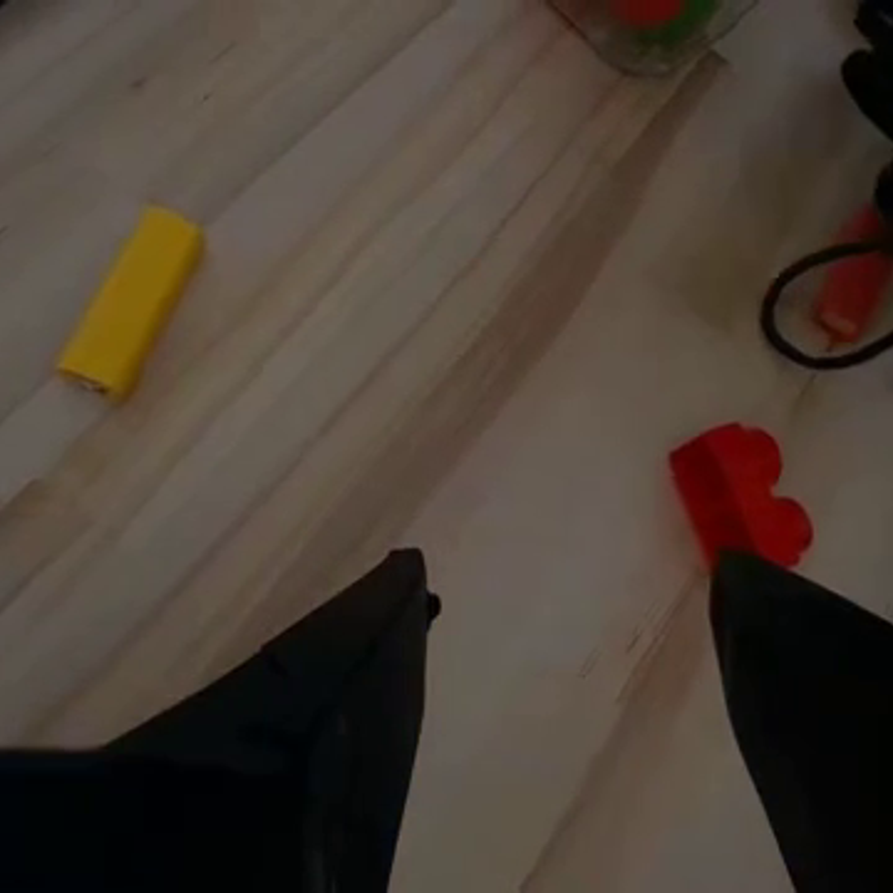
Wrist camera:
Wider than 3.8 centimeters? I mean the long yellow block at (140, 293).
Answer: no
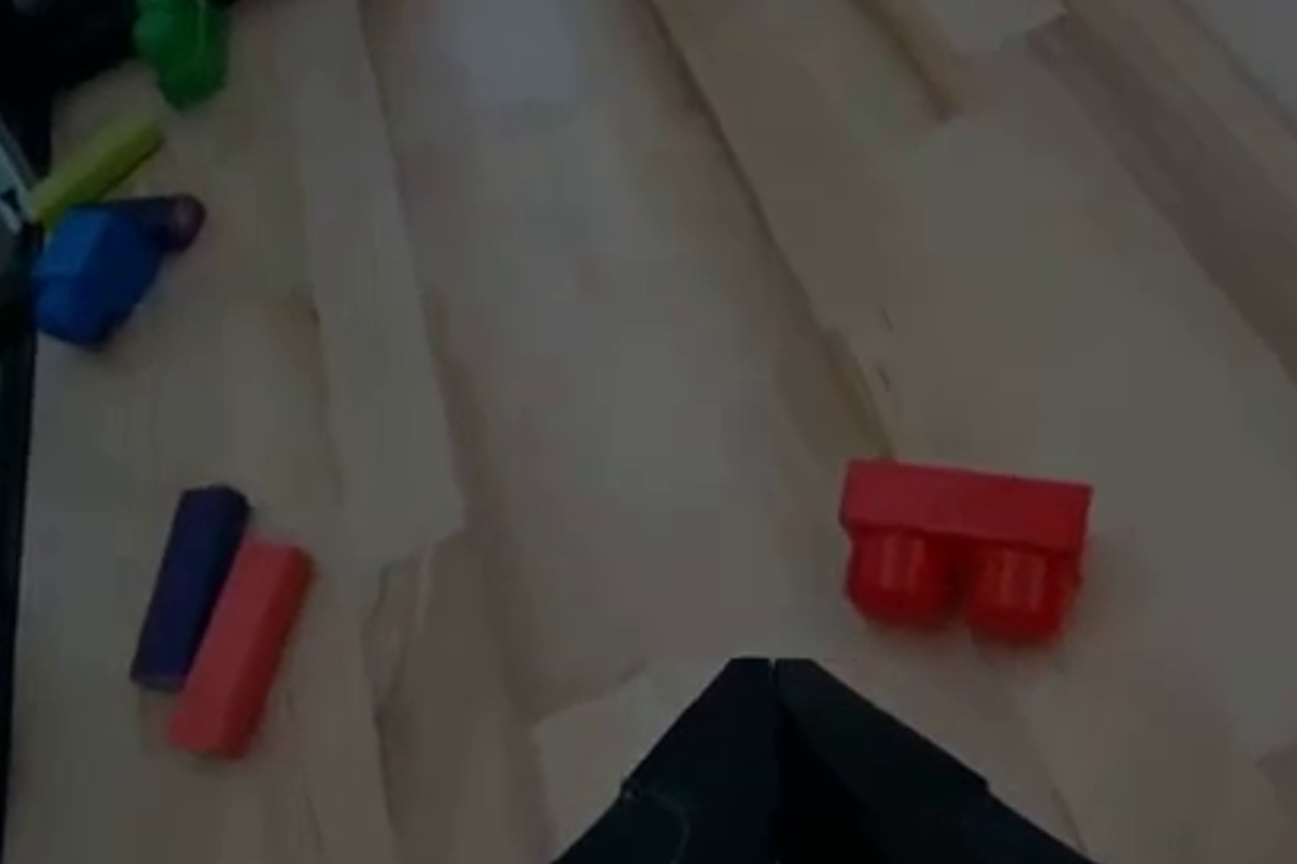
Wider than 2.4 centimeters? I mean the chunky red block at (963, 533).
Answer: yes
